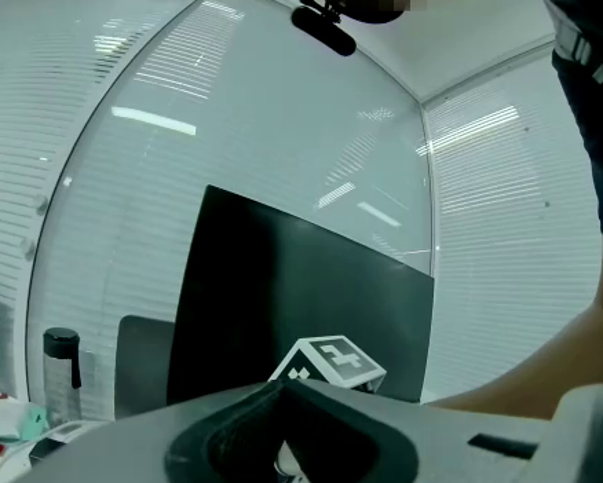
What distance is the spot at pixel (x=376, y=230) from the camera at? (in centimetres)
73.2cm.

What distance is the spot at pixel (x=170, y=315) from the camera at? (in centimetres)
37.0cm.

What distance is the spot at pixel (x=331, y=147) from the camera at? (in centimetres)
68.7cm.

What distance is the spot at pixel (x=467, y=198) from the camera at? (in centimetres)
84.8cm.

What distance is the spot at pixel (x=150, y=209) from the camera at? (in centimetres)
38.8cm.

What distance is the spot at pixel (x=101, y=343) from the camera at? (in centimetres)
27.9cm.

